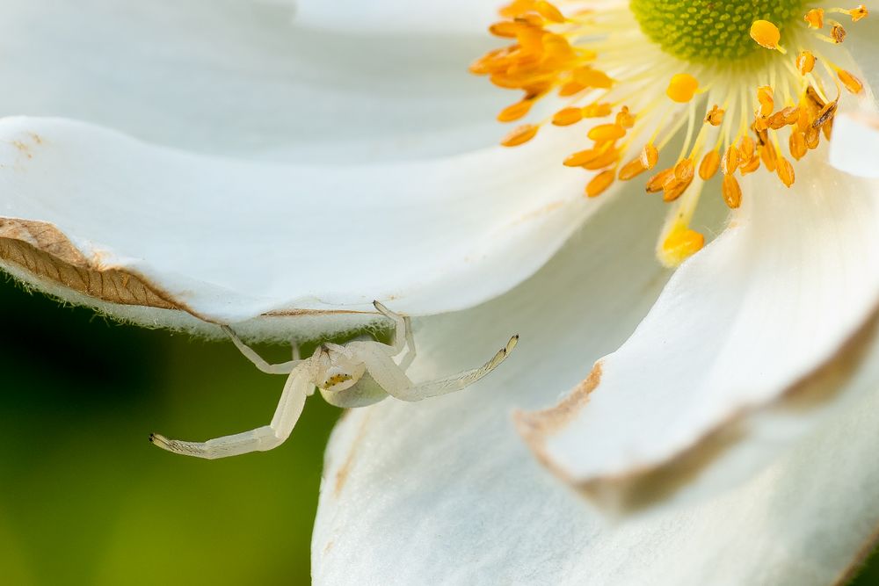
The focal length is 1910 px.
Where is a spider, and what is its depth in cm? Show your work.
Position in the image: (334, 383)
Endpoints: (152, 441), (516, 336)
Size in the image = √((516 − 152)² + (441 − 336)²) = 379 px
Real size ≈ 1.5 cm
Distance from the camera = focal length × real size ÷ size in the image = 1910 × 1.5 ÷ 379 = 7.6 cm
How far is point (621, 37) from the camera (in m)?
0.09
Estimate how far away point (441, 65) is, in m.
0.09
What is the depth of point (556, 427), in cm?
6.3
